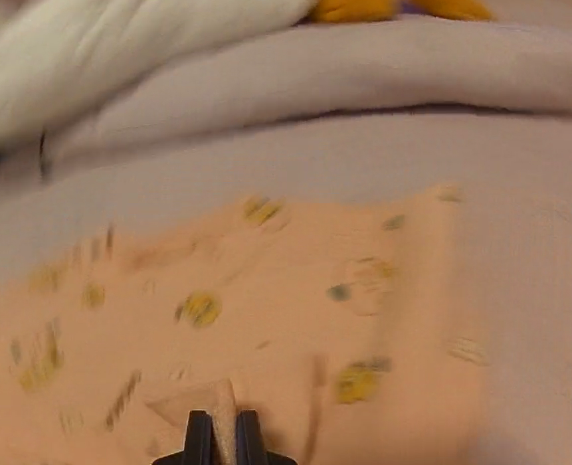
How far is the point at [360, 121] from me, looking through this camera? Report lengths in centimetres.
38.9

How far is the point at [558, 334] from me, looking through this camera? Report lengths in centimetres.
17.2

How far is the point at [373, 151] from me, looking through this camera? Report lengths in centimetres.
33.9

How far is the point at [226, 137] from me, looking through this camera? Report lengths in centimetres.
42.6

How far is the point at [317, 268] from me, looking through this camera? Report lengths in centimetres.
22.8

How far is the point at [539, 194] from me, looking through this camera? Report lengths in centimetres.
25.9

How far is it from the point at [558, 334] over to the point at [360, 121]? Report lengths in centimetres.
27.3

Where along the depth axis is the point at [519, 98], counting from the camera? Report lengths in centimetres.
34.3

